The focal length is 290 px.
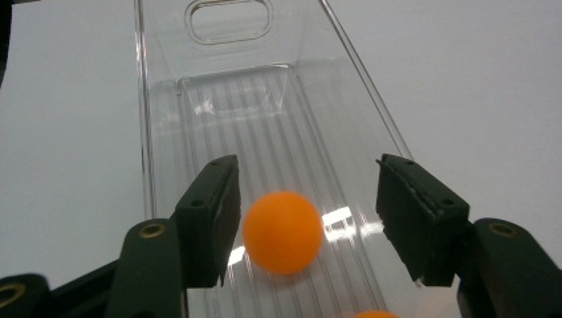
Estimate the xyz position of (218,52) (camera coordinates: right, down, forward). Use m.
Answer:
(-0.051, -0.086, 0.230)

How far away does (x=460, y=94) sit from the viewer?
22.9 cm

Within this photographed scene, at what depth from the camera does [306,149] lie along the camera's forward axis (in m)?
0.197

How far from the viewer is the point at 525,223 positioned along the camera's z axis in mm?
181

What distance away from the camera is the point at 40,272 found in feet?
0.511

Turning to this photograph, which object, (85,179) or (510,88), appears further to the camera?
(510,88)

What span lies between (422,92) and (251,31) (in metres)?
0.150

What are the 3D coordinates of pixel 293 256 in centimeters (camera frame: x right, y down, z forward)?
(0.6, 4.6, 13.6)

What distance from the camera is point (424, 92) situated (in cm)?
22.7

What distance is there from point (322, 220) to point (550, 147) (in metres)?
0.182

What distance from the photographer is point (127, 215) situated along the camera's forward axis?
0.172 meters

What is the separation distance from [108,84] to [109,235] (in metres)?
0.115

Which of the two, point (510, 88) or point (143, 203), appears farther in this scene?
point (510, 88)

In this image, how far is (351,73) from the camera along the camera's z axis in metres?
0.232

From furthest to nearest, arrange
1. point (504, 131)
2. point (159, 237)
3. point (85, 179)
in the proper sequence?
point (504, 131), point (85, 179), point (159, 237)

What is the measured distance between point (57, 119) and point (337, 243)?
0.674ft

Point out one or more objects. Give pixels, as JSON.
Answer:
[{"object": "long clear plastic bin", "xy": [228, 113]}]

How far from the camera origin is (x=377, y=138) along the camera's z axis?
0.205 meters
